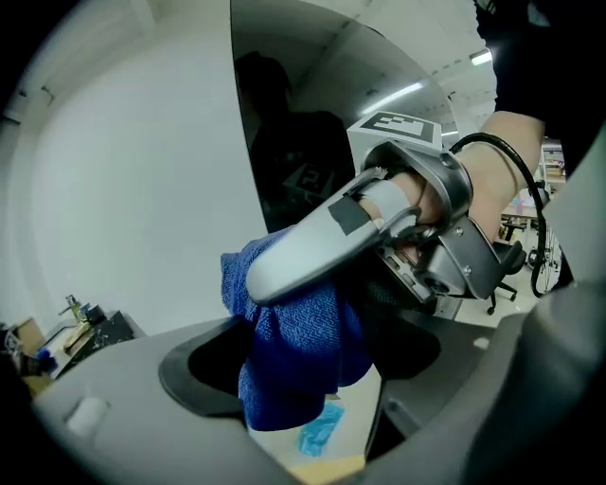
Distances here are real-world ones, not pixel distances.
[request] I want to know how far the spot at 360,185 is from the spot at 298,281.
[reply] 7.4 cm
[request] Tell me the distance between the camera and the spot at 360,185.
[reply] 9.0 cm
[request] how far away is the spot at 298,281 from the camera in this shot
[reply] 7.4 cm
